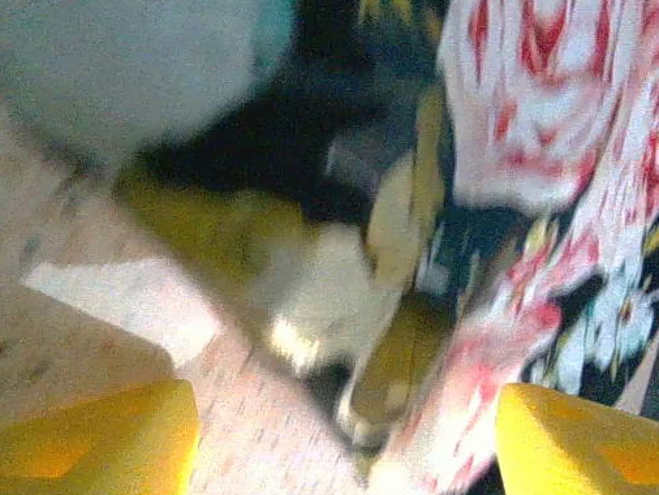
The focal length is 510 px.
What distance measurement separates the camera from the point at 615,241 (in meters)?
0.11

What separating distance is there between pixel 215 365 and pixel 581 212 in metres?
0.07

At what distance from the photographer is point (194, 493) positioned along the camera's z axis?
11.4 centimetres

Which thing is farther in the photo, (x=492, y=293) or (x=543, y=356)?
(x=543, y=356)

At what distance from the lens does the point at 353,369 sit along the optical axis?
0.07 meters

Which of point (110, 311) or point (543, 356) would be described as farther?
point (543, 356)

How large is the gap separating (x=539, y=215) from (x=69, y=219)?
0.07 metres

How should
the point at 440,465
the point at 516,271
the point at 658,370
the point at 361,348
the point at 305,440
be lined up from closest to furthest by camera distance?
the point at 361,348
the point at 516,271
the point at 440,465
the point at 305,440
the point at 658,370

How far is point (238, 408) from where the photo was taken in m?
0.11

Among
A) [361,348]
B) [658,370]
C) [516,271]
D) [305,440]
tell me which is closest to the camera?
[361,348]

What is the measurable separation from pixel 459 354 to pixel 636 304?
0.286 ft

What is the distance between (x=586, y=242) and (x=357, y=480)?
4.24 inches

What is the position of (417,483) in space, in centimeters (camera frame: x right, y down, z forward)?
(1.9, 5.0, 10.9)

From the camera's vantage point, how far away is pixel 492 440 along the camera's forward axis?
116mm

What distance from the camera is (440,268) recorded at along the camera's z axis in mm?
67

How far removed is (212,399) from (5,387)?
0.04m

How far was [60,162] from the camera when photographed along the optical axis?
0.216 feet

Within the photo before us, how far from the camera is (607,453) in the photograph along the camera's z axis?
0.07m

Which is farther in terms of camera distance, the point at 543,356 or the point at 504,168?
the point at 543,356

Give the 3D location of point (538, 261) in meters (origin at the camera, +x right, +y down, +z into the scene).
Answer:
(0.037, 0.002, 0.089)

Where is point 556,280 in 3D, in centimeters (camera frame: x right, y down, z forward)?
(4.5, 0.7, 9.9)

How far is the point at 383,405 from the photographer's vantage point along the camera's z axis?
76 millimetres
